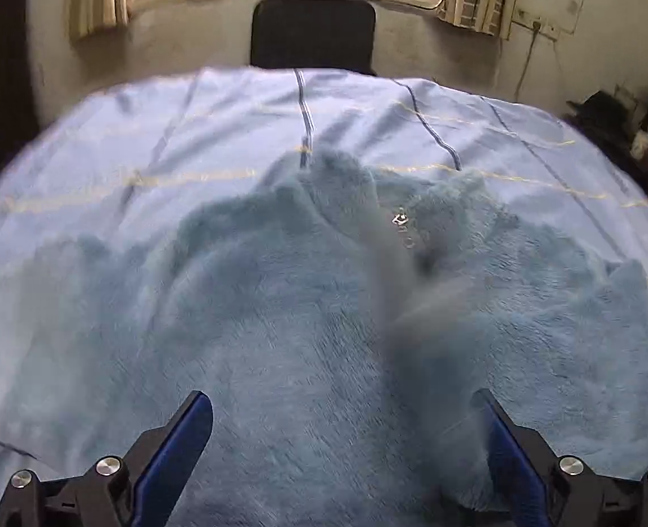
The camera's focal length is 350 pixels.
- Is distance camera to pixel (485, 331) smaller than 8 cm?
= no
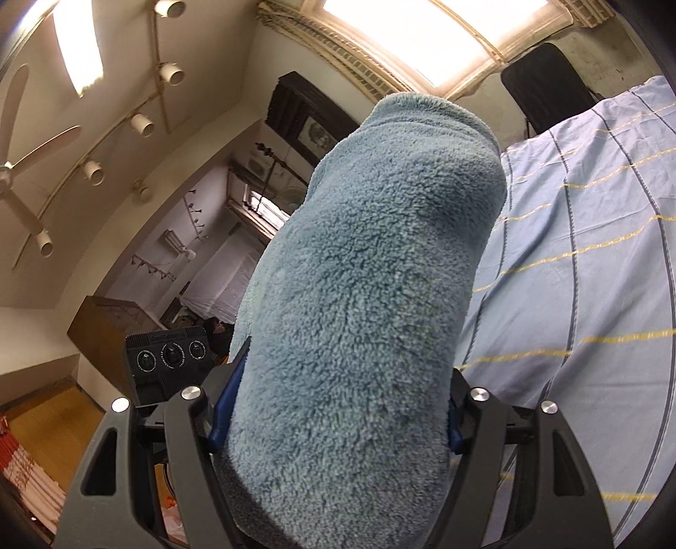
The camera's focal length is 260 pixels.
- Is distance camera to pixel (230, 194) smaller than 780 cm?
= yes
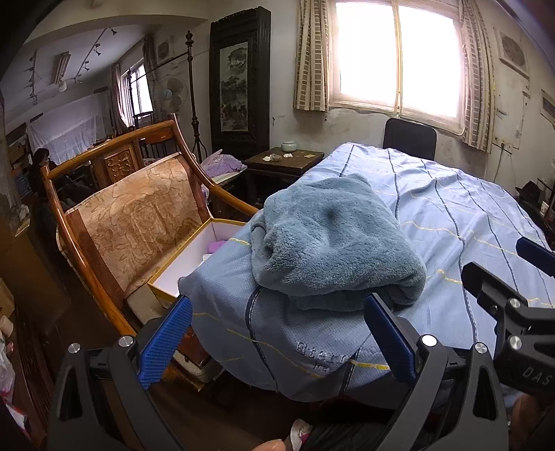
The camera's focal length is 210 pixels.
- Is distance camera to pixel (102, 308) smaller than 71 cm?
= yes
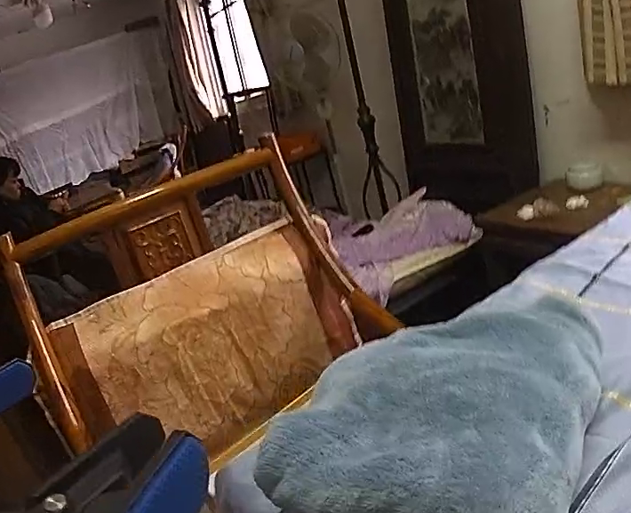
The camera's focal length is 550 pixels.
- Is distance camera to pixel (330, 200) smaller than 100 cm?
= no
